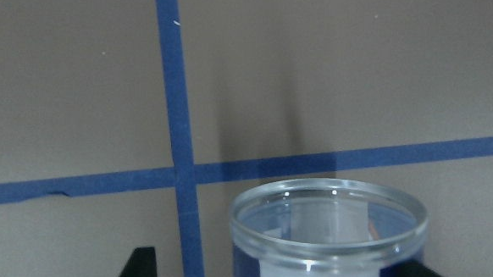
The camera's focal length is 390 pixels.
Compared with the jaws, the tennis ball bucket at x=320, y=254 is off to the right.
The distance between the lens and the tennis ball bucket at x=320, y=254 is 143 millimeters.
